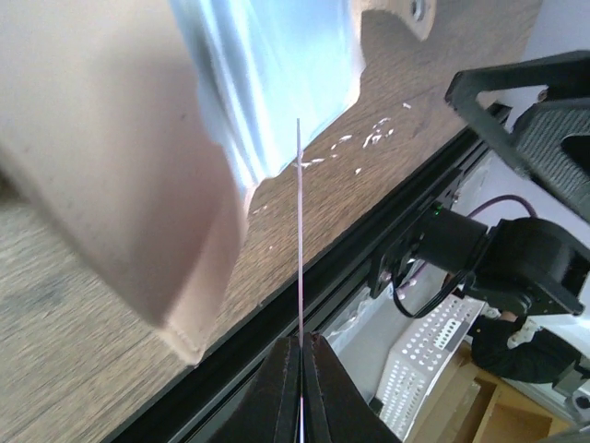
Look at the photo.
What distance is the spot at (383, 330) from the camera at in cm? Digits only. 51.6
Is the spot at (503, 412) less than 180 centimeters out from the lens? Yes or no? No
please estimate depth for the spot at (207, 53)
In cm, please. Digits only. 11.1
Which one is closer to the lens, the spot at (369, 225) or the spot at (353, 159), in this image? spot at (353, 159)
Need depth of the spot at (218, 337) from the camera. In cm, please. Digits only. 19.5
